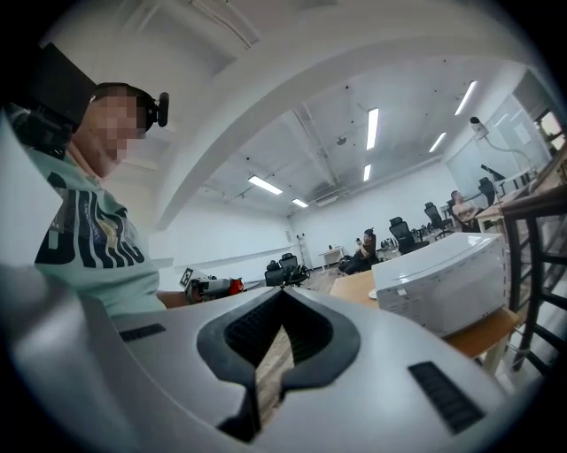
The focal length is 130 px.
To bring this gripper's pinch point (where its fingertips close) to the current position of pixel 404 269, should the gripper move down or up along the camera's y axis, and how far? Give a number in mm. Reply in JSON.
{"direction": "down", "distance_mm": 106}

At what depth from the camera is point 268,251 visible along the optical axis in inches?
185.07

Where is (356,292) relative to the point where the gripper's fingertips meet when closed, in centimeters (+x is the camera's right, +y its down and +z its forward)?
(54.1, 46.1, 74.9)

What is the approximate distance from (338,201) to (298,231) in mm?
2324

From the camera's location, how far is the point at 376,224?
4.741 meters

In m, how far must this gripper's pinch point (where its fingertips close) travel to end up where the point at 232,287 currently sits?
0.236

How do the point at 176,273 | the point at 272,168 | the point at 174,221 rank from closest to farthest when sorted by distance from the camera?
the point at 176,273
the point at 174,221
the point at 272,168

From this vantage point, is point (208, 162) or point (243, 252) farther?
point (243, 252)

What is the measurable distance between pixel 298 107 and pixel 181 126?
1.956 meters

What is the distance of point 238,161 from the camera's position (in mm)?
2745

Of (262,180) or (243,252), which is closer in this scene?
(262,180)

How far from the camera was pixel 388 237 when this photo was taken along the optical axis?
452.8 cm

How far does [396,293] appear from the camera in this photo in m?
0.277

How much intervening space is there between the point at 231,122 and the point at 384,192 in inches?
230.85

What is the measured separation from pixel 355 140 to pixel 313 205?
3333 millimetres

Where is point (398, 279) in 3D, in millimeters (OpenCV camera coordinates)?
(341, 168, 312)

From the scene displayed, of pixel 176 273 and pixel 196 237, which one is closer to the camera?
pixel 176 273

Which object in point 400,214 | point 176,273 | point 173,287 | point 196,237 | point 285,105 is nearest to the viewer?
point 285,105

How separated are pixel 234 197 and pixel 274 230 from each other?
230.8 centimetres

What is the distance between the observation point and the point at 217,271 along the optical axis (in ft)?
9.321

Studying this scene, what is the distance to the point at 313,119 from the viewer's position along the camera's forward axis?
2.139 meters

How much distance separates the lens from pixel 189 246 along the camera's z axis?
2.438 metres

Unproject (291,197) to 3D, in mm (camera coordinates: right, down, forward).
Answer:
(307, -1069, 5496)

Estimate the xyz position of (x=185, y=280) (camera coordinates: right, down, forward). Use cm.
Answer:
(-28.4, 16.6, 31.5)

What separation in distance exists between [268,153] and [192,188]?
2.107 metres

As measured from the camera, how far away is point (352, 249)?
5.169m

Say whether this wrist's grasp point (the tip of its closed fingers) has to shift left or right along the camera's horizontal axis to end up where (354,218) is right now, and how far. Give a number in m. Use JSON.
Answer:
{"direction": "right", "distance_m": 2.922}
